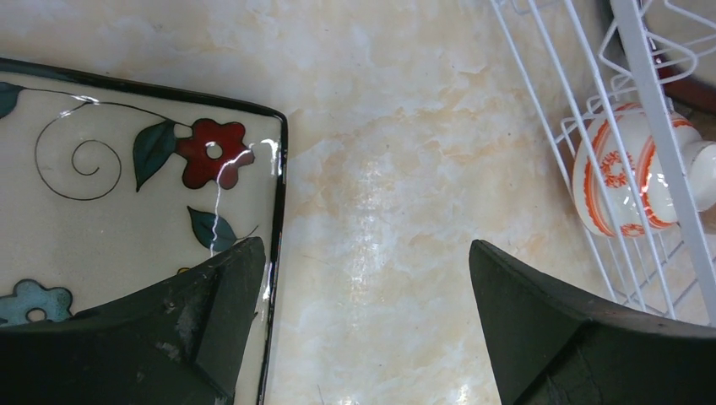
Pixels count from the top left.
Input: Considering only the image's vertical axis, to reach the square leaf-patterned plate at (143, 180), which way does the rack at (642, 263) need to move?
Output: Up
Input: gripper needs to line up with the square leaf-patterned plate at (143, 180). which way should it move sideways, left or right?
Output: Left
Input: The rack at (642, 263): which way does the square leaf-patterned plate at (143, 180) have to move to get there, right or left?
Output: Right
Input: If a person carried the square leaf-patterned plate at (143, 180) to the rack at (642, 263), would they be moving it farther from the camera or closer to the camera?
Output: Farther
